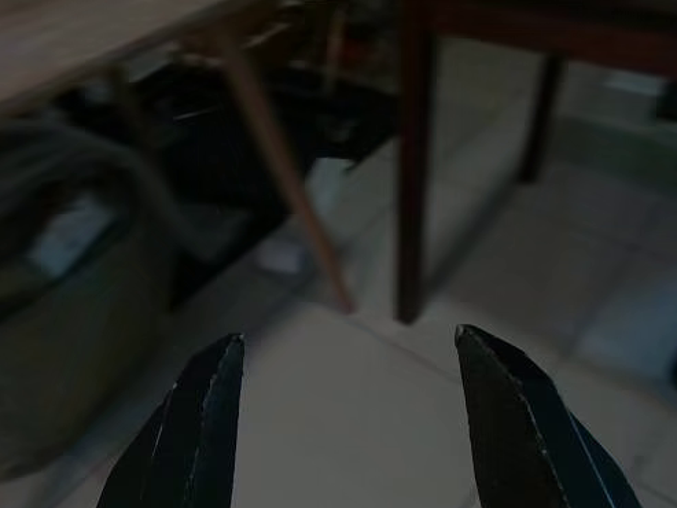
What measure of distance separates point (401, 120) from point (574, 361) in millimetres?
503

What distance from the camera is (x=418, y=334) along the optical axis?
1025 millimetres

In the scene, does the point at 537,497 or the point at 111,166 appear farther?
the point at 111,166

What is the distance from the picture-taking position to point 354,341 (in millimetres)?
1030

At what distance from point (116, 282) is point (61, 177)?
18.2 cm

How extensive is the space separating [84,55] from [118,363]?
0.549m

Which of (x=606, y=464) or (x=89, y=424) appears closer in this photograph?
(x=606, y=464)

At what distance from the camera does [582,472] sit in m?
0.073

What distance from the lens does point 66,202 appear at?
2.590 ft

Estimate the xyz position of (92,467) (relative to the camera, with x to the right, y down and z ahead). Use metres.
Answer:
(-0.409, 0.356, 0.892)

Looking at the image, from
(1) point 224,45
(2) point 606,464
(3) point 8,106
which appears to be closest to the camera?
(2) point 606,464

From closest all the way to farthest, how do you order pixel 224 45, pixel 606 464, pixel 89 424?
pixel 606 464
pixel 224 45
pixel 89 424

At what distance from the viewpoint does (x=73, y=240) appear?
0.774 m

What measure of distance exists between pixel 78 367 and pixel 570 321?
0.838 m

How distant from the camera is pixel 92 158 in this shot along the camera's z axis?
0.881 metres

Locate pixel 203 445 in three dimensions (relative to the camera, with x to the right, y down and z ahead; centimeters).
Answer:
(-1.9, 2.7, 7.7)

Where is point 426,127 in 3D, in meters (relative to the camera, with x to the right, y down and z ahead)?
(0.125, -0.182, 0.820)

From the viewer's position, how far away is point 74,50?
1.744 feet

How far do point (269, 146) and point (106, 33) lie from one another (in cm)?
33.6

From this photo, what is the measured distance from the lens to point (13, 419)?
2.628ft

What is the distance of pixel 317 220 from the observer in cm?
96.3

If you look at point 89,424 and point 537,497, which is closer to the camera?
point 537,497

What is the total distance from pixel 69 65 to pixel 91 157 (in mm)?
406
